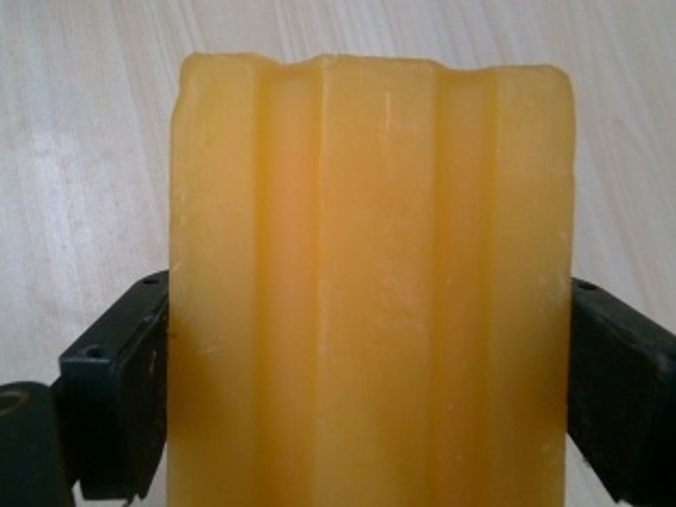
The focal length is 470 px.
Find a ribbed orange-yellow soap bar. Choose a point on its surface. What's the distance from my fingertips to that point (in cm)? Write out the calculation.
Where the fingertips would meet: pixel (350, 296), depth ~ 11.2 cm
Ribbed orange-yellow soap bar: pixel (371, 293), depth ~ 7.6 cm
Forward = object depth - fingertip depth = 7.6 - 11.2 = -3.6 cm
Right of the fingertips ~ 0.1 cm
Down from the fingertips ~ -0.3 cm
Distance = sqrt(forward**2 + right**2 + down**2) = sqrt((-3.6)**2 + 0.1**2 + (-0.3)**2) = 3.6 cm
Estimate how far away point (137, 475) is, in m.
0.071
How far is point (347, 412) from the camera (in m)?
0.076
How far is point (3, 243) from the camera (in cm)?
20.7
